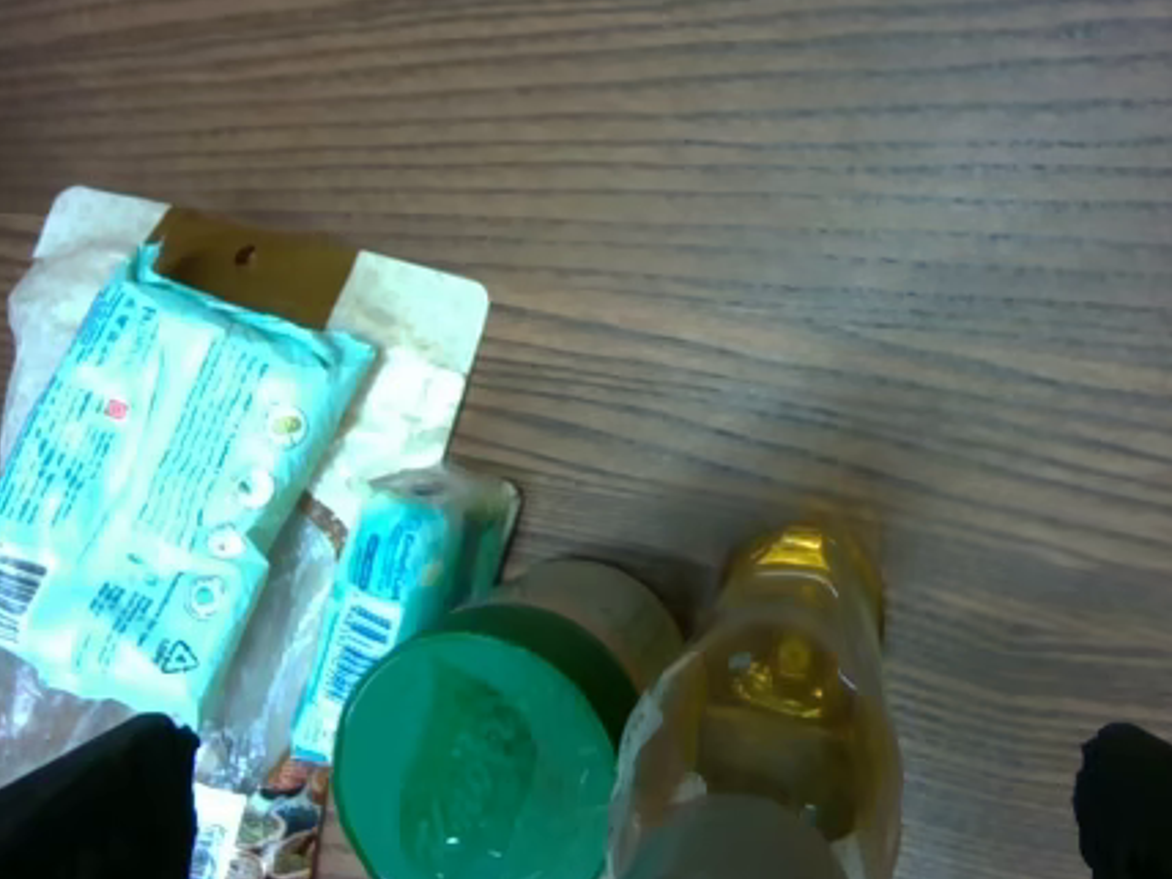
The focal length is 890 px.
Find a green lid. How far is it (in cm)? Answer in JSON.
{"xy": [472, 746], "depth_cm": 18.4}
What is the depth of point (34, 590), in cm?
23.9
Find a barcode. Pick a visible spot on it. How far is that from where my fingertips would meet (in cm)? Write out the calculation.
Where the fingertips would meet: pixel (653, 766), depth ~ 9.5 cm
Barcode: pixel (15, 576), depth ~ 23.9 cm
Forward = object depth - fingertip depth = 23.9 - 9.5 = 14.4 cm
Right of the fingertips ~ -17.4 cm
Down from the fingertips ~ 0.2 cm
Straight-line distance = sqrt(forward**2 + right**2 + down**2) = sqrt(14.4**2 + (-17.4)**2 + 0.2**2) = 22.6 cm
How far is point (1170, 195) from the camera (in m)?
0.225
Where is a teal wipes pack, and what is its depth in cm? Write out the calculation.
Location: (105, 581)
Edges: (54, 686), (238, 306)
Apparent size = sqrt((238 - 54)**2 + (686 - 306)**2) = 422 px
Real size ~ 12.1 cm
Distance from the camera = focal length * real size / apparent size = 890 * 12.1 / 422 = 25.5 cm
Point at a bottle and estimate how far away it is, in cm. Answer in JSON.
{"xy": [757, 787], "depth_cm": 11.5}
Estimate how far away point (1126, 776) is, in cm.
8.8
